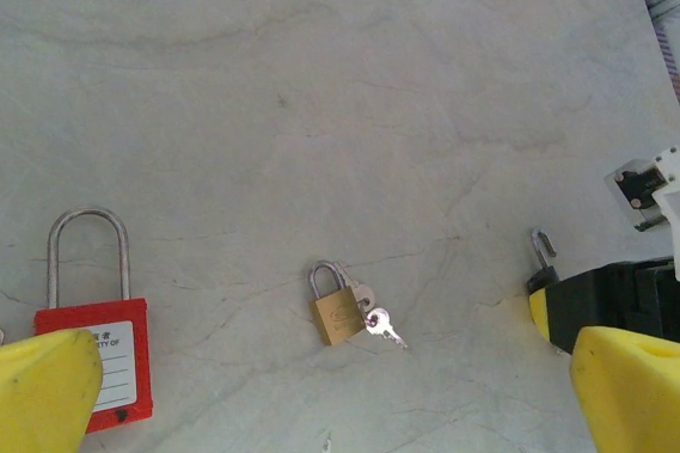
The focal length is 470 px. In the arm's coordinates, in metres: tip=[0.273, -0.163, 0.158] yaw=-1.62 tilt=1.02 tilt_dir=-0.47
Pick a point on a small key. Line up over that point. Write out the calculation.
Small key: at (379, 325)
Spot straight below the gripper: (151, 375)
Error right in the picture ≈ 0.121 m
Error up in the picture ≈ 0.028 m
Picture right, in the arm's axes = (cos(yaw), sin(yaw)) = (cos(-1.62), sin(-1.62)) = (-0.049, -0.999)
Picture up, in the arm's axes = (-sin(yaw), cos(yaw)) = (0.999, -0.049)
Move = error right × picture right + error up × picture up = 0.121 × (-0.049, -0.999) + 0.028 × (0.999, -0.049) = (0.022, -0.122) m
New position = tip + move = (0.273, -0.163) + (0.022, -0.122) = (0.295, -0.285) m
Distance to move = √(0.022² + (-0.122)²) = 0.124 m
Lined up before moving (within 0.02 m)? 0.124 ≥ 0.02, so no
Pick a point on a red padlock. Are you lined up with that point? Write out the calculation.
Red padlock: at (116, 324)
Spot straight below the gripper: (151, 375)
Error right in the picture ≈ -0.021 m
Error up in the picture ≈ 0.017 m
Picture right, in the arm's axes = (cos(yaw), sin(yaw)) = (cos(-1.62), sin(-1.62)) = (-0.049, -0.999)
Picture up, in the arm's axes = (-sin(yaw), cos(yaw)) = (0.999, -0.049)
Move = error right × picture right + error up × picture up = -0.021 × (-0.049, -0.999) + 0.017 × (0.999, -0.049) = (0.018, 0.020) m
New position = tip + move = (0.273, -0.163) + (0.018, 0.020) = (0.291, -0.143) m
Distance to move = √(0.018² + 0.020²) = 0.027 m
Lined up (within 0.02 m)? 0.027 ≥ 0.02, so no
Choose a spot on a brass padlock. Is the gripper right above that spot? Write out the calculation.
Brass padlock: at (340, 319)
Spot straight below the gripper: (151, 375)
Error right in the picture ≈ 0.090 m
Error up in the picture ≈ 0.028 m
Picture right, in the arm's axes = (cos(yaw), sin(yaw)) = (cos(-1.62), sin(-1.62)) = (-0.049, -0.999)
Picture up, in the arm's axes = (-sin(yaw), cos(yaw)) = (0.999, -0.049)
Move = error right × picture right + error up × picture up = 0.090 × (-0.049, -0.999) + 0.028 × (0.999, -0.049) = (0.024, -0.091) m
New position = tip + move = (0.273, -0.163) + (0.024, -0.091) = (0.297, -0.254) m
Distance to move = √(0.024² + (-0.091)²) = 0.094 m
Lined up (within 0.02 m)? 0.094 ≥ 0.02, so no
